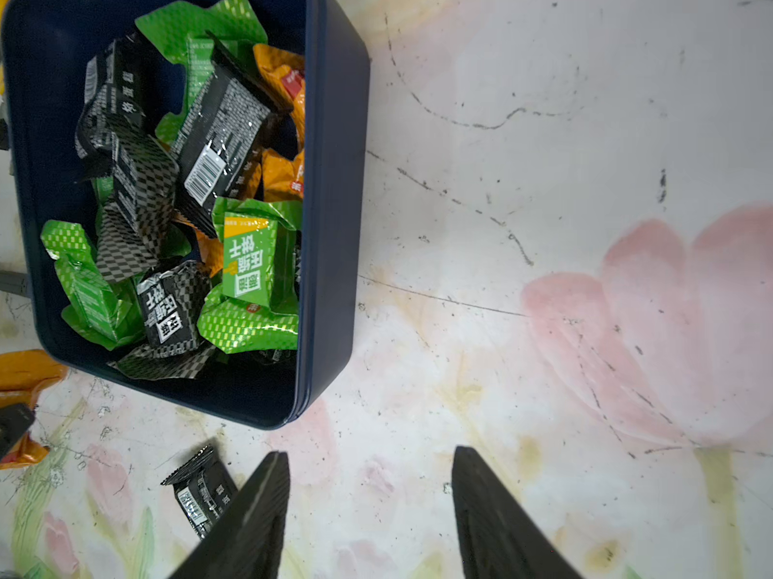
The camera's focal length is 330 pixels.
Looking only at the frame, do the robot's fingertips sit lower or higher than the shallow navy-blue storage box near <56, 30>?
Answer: Lower.
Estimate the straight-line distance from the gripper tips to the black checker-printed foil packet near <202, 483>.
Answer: Approx. 7.9 inches.
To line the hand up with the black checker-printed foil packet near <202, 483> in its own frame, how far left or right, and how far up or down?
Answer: Left by 4.7 inches, down by 5.4 inches.
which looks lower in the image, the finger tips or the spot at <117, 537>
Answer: The spot at <117, 537>.
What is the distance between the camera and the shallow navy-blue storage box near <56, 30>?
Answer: Approx. 7.2 inches.
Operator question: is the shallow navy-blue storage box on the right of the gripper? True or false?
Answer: False.
